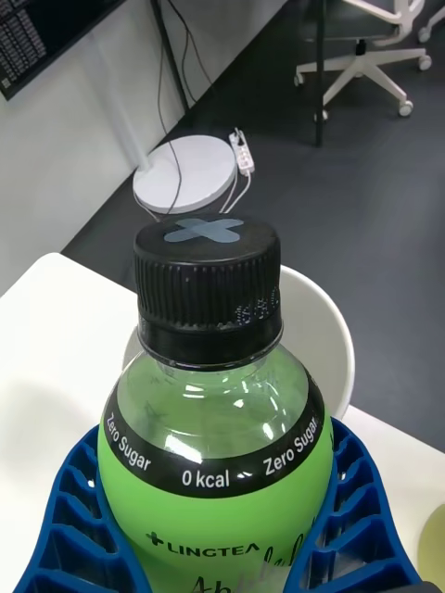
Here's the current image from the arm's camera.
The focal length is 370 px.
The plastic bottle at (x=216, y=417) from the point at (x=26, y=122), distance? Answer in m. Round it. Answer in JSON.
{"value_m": 1.7}
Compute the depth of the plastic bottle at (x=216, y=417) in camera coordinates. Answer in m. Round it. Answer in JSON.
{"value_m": 0.1}
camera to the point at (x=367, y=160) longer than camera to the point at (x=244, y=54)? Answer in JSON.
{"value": false}
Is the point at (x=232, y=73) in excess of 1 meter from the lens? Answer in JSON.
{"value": true}
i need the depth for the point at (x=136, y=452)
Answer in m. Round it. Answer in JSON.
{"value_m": 0.1}
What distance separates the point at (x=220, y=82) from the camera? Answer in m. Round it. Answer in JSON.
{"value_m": 2.4}
